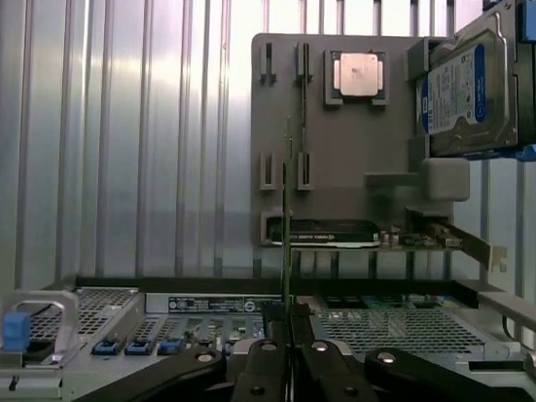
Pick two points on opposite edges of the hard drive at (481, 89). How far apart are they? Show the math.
Real size ≈ 10.3 cm
Edges: (481, 17), (481, 155)
Size in pixels = 155 − 17 = 138 px
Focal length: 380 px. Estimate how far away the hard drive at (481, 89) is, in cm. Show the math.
Depth = focal length × real size ÷ size in pixels = 380 × 10.3 ÷ 138 = 28.4 cm
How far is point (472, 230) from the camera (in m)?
0.403
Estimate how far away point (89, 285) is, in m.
0.376
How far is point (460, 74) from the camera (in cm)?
30.7
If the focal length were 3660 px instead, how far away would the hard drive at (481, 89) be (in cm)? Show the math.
Depth = focal length × real size ÷ size in pixels = 3660 × 10.3 ÷ 138 = 273.2 cm
